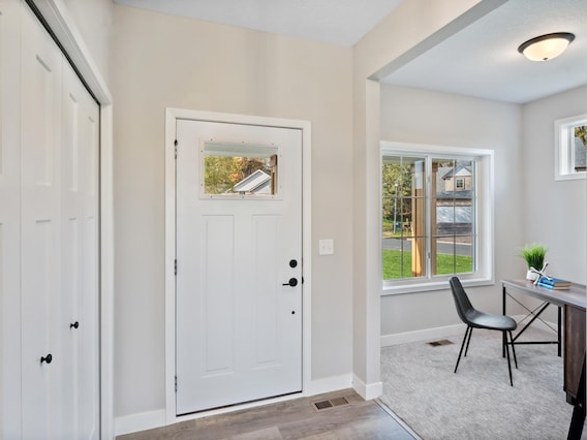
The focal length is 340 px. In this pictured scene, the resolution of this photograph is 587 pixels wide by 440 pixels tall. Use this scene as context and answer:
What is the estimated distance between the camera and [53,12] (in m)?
1.17

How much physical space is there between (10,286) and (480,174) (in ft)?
14.7

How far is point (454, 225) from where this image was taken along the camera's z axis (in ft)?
13.1

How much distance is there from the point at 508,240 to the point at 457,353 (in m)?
1.73

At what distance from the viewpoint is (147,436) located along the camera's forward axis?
2.18 m

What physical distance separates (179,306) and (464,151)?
3471mm

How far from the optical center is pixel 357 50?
2.68m

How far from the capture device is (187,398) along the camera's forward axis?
236cm

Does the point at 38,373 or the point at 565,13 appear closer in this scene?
the point at 38,373

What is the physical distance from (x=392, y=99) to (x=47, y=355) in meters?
3.51

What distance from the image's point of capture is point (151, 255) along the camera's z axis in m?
2.28

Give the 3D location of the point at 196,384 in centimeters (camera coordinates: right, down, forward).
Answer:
(-67, 115, 238)

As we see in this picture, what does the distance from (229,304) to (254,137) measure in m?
1.22

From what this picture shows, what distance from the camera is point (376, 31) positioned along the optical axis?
7.89 ft

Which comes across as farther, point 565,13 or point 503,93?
point 503,93

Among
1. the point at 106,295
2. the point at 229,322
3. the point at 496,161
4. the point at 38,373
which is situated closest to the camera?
the point at 38,373

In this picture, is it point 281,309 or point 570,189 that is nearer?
point 281,309

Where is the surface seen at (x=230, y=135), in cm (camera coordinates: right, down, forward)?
(-45, -61, 245)

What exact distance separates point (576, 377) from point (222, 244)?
270 centimetres

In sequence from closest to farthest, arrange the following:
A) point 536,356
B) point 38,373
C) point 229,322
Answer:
1. point 38,373
2. point 229,322
3. point 536,356

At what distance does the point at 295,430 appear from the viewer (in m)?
2.19

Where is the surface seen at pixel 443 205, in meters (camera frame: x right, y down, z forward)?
(1.79, -0.18, 3.95)

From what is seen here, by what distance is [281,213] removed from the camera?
257 cm
